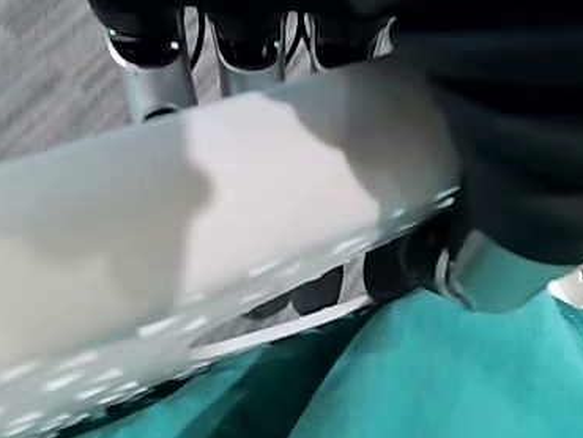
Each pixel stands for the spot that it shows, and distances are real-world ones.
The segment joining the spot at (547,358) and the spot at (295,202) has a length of 79 millimetres.
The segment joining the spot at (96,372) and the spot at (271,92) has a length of 55 millimetres.
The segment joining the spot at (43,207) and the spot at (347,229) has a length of 43 millimetres.
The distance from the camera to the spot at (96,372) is 85 millimetres.
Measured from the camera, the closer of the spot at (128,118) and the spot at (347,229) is the spot at (347,229).
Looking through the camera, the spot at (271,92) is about 75 millimetres away.
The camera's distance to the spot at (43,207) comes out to 66 millimetres.
